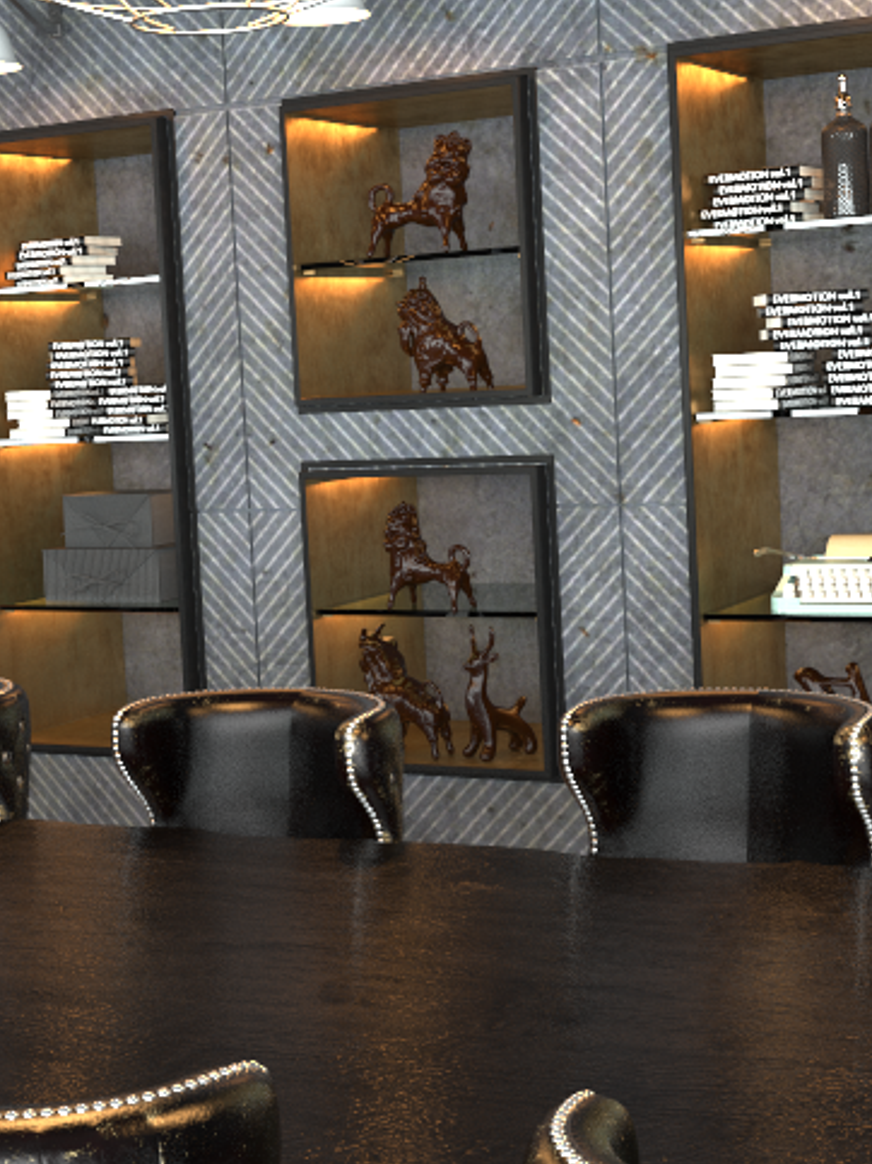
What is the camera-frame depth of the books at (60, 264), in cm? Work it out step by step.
Opposite edges: (16, 267), (116, 262)
Real size across the view ≈ 29.9 cm
Size in the image = √((116 - 16)² + (267 - 262)²) = 100 px
Focal length ≈ 2140 px
Depth = focal length × real size / size in the image = 2140 × 29.9 / 100 = 639.9 cm
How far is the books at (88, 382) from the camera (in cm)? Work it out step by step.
Opposite edges: (49, 384), (136, 384)
Real size across the view ≈ 25.9 cm
Size in the image = 136 - 49 = 87 px
Depth = focal length × real size / size in the image = 2140 × 25.9 / 87 = 637.1 cm
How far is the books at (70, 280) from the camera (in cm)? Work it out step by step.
Opposite edges: (15, 284), (113, 276)
Real size across the view ≈ 29.4 cm
Size in the image = √((113 - 15)² + (284 - 276)²) = 98 px
Depth = focal length × real size / size in the image = 2140 × 29.4 / 98 = 642.0 cm
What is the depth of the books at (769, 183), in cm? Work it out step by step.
Opposite edges: (706, 184), (820, 177)
Real size across the view ≈ 28.4 cm
Size in the image = √((820 - 706)² + (184 - 177)²) = 114 px
Depth = focal length × real size / size in the image = 2140 × 28.4 / 114 = 533.1 cm
